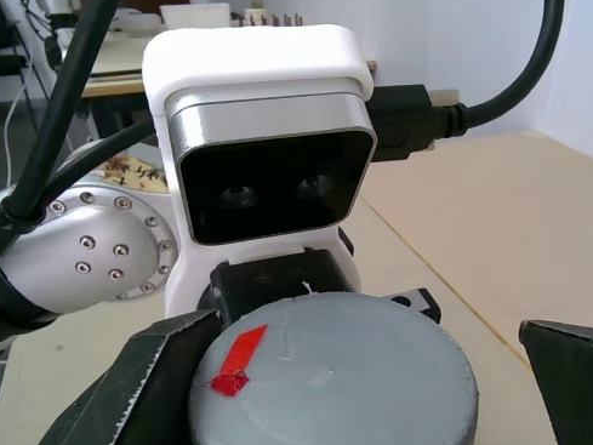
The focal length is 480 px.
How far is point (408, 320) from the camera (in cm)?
9.5
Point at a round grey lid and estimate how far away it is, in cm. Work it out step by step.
Position in the image: (347, 422)
Edges: (193, 387), (473, 432)
Span in the image = √((473 - 193)² + (432 - 387)²) = 284 px
True span ≈ 4.5 cm
Distance = focal length · true span / span in the image = 480 · 4.5 / 284 = 7.6 cm
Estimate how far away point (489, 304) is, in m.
0.438
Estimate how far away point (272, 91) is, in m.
0.098
